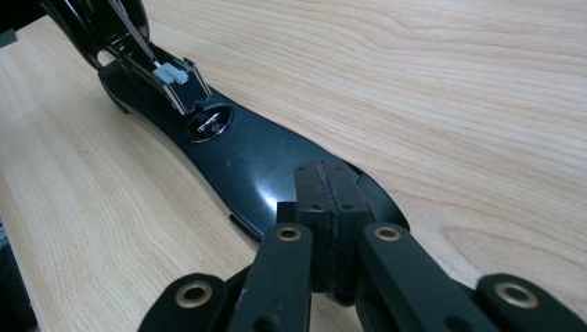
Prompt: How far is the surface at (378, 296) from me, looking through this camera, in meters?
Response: around 0.064 meters

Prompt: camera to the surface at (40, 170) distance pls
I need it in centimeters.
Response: around 19.1 centimeters

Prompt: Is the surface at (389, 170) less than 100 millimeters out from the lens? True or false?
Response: false

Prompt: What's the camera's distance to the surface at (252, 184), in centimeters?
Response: around 12.4 centimeters

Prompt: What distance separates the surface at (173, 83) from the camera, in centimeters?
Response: around 13.8 centimeters

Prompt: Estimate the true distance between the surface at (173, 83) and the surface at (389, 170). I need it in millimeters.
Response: around 106 millimeters

